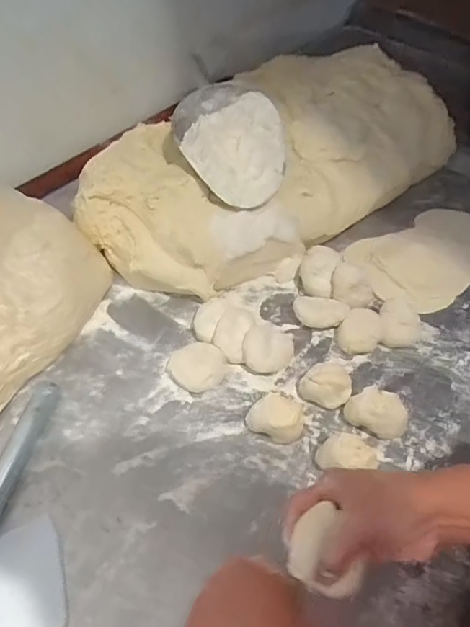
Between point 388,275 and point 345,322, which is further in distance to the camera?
point 388,275

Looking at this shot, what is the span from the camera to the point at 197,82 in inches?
29.90

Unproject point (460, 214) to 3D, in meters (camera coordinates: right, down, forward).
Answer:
(0.373, -0.164, 0.791)

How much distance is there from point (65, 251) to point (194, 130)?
0.846 ft

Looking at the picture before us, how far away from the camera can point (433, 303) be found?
0.67 m

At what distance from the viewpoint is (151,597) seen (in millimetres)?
438

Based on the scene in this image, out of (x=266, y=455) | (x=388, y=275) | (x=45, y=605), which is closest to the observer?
(x=45, y=605)

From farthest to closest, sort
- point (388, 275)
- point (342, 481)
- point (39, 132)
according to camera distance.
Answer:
point (39, 132), point (388, 275), point (342, 481)

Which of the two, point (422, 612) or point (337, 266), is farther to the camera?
point (337, 266)

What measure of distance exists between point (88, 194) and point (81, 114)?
184 mm

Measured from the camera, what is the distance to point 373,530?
331 millimetres

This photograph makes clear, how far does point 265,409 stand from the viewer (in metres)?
0.52

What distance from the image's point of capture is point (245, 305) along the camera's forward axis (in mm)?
641

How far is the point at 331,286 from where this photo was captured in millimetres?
655

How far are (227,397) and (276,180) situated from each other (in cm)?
28.6

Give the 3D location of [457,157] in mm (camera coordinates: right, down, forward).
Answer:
(400, -281, 863)

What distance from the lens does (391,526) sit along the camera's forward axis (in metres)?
0.33

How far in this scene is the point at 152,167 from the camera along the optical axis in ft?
2.25

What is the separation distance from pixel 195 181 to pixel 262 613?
0.49 metres

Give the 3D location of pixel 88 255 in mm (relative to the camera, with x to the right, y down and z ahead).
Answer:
(-193, -76, 627)

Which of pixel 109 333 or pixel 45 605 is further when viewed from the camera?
pixel 109 333

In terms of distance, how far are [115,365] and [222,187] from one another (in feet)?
0.86

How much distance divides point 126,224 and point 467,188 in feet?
2.00
